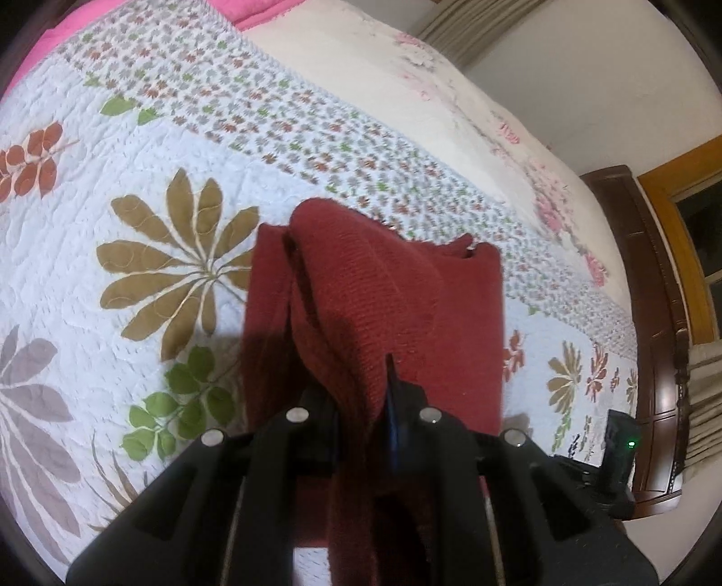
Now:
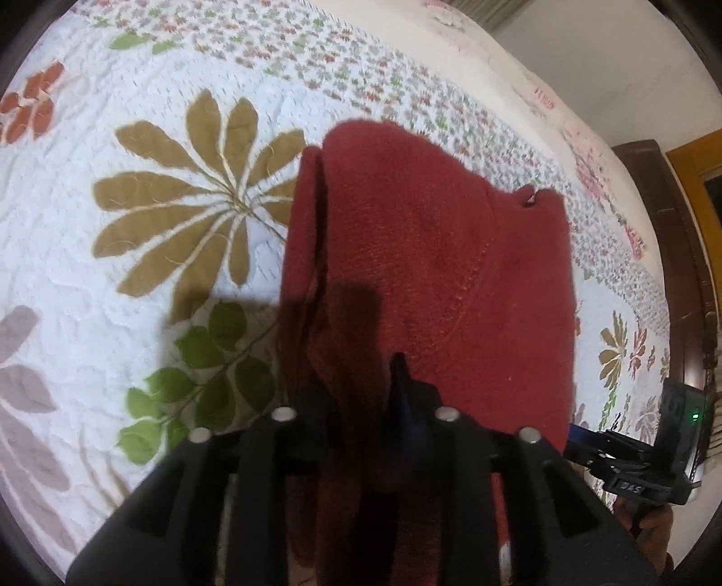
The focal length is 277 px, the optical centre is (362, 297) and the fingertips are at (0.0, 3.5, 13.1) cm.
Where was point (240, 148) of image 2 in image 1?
[208, 226]
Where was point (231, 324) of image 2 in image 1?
[203, 362]
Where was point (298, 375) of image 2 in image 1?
[258, 399]
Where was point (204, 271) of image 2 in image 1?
[184, 324]
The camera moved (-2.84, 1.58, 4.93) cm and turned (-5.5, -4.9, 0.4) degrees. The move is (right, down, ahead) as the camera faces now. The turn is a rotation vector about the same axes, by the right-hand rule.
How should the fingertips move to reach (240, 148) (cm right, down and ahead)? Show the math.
Match in image 1: (208, 226)
Lens distortion: too large to triangulate
Depth ≈ 12.8 cm
Right of the camera ≈ -6.8 cm
Down from the camera ≈ -8.4 cm
From the fingertips = (right, down, depth) - fingertips = (-6.8, -8.4, 12.8) - (0.0, 3.5, 13.1) = (-6.8, -11.9, -0.3) cm
Between the fingers? no
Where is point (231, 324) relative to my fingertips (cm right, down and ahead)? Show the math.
Match in image 1: (203, 362)
Lens distortion: too large to triangulate
Depth ≈ 12.1 cm
Right of the camera ≈ -6.2 cm
Down from the camera ≈ 1.3 cm
From the fingertips = (right, down, depth) - fingertips = (-6.2, 1.3, 12.1) - (0.0, 3.5, 13.1) = (-6.2, -2.2, -1.0) cm
Between the fingers? no
